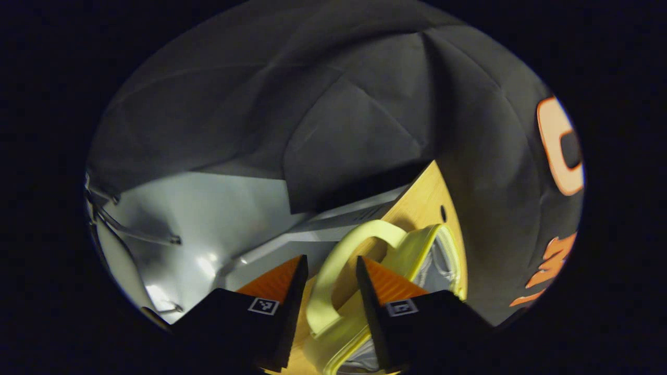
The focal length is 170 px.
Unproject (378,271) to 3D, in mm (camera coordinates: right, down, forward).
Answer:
(34, 71, 108)

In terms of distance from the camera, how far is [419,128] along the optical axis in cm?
43.9

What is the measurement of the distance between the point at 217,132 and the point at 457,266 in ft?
2.329

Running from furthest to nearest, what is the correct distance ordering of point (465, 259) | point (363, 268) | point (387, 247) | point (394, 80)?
point (465, 259), point (394, 80), point (387, 247), point (363, 268)

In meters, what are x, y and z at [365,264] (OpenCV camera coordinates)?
(0.026, 0.070, 0.122)

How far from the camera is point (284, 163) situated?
0.622 meters

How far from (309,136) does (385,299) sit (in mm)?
538

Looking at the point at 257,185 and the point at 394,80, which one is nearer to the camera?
the point at 394,80

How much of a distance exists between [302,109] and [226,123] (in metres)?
0.238

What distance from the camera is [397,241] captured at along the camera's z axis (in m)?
0.166

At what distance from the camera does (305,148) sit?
556 mm

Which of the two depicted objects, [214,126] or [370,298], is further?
[214,126]

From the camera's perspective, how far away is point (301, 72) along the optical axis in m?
0.326

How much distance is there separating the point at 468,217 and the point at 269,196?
825mm

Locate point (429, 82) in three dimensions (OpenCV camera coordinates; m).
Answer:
(0.274, -0.347, 0.312)

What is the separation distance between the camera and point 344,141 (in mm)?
519

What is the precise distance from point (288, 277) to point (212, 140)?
0.532 m

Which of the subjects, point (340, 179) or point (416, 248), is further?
point (340, 179)

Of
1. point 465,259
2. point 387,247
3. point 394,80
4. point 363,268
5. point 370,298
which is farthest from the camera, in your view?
point 465,259

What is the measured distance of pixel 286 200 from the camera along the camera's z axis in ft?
2.454

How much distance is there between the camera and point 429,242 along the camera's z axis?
133mm

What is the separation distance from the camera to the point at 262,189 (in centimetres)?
69.6

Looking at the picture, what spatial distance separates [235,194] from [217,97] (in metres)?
0.459
